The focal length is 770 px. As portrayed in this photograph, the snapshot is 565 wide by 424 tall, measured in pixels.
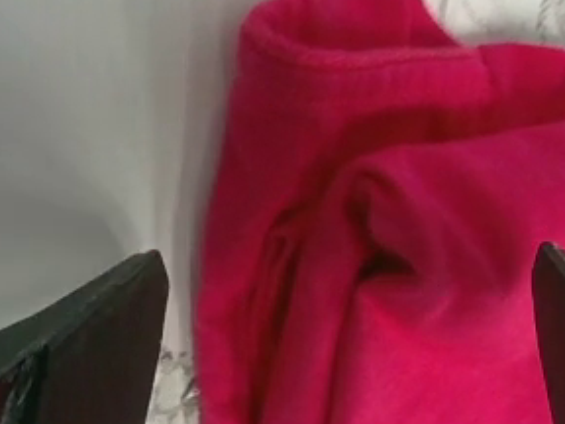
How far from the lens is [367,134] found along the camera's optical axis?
0.165 meters

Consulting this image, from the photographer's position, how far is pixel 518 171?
6.46 inches

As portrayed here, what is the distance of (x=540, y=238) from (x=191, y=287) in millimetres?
76

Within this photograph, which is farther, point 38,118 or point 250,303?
point 250,303

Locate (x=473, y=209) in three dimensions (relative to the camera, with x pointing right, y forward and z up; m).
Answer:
(0.040, 0.157, 0.001)

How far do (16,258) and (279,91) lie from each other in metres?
0.058

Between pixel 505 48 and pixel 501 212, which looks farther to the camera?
pixel 505 48

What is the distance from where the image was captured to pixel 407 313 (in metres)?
0.160

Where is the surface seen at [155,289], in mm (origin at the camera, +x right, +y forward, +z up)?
(-23, 145, -14)

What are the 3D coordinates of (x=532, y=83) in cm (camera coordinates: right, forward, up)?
(6.6, 19.7, 3.4)

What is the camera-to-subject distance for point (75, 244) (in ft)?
0.497

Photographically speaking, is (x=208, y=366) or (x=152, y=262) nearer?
(x=152, y=262)

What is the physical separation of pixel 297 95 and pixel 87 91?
4.0cm

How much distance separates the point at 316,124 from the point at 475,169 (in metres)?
0.035

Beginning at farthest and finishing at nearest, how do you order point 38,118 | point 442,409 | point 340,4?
point 442,409
point 340,4
point 38,118

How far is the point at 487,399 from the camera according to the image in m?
0.193

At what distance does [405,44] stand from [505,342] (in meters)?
0.070

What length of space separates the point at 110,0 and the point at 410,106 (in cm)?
6.8

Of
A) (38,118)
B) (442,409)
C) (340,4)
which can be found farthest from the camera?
(442,409)

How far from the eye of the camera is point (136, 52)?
5.73 inches

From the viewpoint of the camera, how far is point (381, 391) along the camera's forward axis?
172 mm

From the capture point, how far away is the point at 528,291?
0.524 feet

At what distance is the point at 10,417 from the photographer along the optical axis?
0.088 meters
